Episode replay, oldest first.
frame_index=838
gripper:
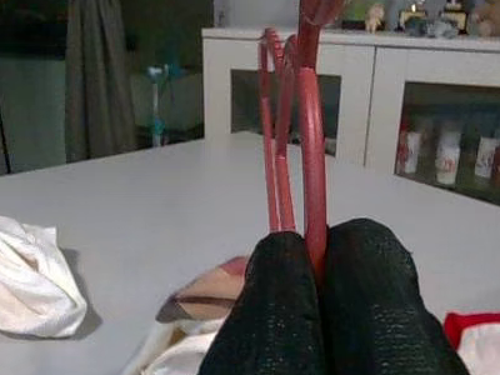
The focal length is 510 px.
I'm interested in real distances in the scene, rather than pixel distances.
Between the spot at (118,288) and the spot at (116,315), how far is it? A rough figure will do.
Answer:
2 inches
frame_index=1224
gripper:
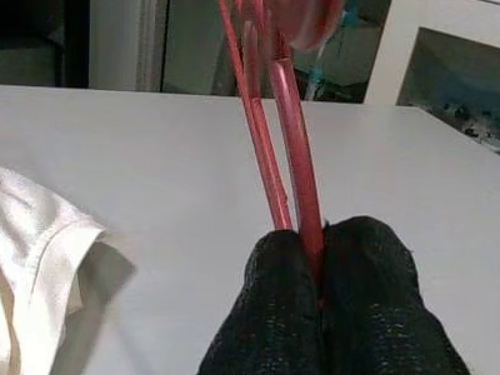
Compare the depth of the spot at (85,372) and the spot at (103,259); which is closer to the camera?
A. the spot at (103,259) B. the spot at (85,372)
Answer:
B. the spot at (85,372)
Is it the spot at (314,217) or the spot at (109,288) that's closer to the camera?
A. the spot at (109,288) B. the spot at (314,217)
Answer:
B. the spot at (314,217)
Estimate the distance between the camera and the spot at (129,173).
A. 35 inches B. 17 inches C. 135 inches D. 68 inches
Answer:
B. 17 inches
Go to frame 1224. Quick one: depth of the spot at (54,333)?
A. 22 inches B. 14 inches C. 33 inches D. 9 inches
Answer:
D. 9 inches
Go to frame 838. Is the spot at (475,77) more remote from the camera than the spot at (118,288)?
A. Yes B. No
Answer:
A. Yes
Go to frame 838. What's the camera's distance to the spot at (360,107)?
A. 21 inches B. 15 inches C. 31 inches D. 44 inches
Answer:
D. 44 inches
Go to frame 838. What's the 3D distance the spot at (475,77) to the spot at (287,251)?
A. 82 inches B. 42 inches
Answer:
B. 42 inches
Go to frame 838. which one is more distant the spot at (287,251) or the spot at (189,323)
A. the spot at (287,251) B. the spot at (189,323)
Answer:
B. the spot at (189,323)
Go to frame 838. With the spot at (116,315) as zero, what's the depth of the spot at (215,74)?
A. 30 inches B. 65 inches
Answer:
A. 30 inches
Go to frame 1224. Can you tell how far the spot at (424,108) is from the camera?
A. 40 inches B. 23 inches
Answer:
A. 40 inches
